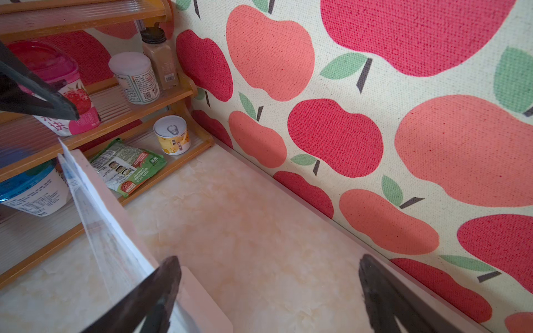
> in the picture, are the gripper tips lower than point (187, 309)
no
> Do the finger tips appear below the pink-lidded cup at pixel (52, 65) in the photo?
yes
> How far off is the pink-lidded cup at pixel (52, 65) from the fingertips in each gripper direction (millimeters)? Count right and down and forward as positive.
(-303, -83, 223)
